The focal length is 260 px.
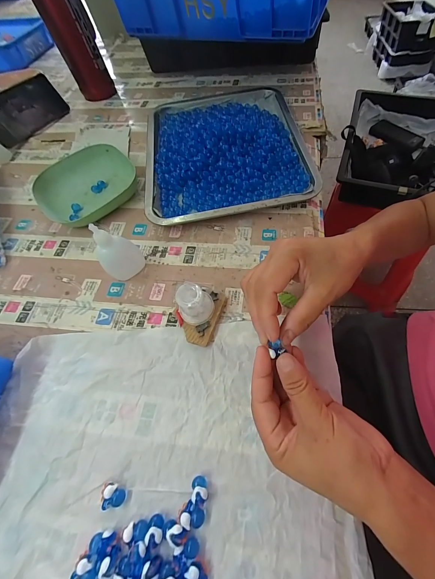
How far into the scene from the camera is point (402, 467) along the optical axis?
19.7 cm

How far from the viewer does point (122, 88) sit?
23.70 inches

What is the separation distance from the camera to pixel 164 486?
0.268m

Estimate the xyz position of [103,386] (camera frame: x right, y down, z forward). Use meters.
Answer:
(-0.115, 0.096, 0.314)

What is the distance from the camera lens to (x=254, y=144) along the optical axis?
1.295 ft

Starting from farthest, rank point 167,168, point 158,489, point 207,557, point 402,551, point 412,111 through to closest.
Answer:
point 412,111, point 167,168, point 158,489, point 207,557, point 402,551

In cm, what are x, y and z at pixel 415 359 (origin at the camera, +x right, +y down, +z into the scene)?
(26.7, 9.0, 33.6)

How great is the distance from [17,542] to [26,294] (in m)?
0.248

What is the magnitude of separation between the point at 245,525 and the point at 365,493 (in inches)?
4.33

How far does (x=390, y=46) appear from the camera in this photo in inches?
53.72

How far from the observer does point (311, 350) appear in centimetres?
27.8

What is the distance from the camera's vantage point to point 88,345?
0.334 m

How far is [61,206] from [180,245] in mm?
210

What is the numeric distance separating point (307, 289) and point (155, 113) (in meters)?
0.480

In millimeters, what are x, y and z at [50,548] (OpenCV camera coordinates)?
(-132, 207, 270)

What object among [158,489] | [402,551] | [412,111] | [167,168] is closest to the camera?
[402,551]

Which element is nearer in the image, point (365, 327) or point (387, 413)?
point (387, 413)

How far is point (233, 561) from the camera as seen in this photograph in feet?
0.781

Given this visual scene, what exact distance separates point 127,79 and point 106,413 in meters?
0.746

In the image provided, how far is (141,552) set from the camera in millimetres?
241

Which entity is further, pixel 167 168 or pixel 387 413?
pixel 167 168

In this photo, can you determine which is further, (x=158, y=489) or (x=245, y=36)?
(x=245, y=36)

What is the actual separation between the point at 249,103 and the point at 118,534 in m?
0.620
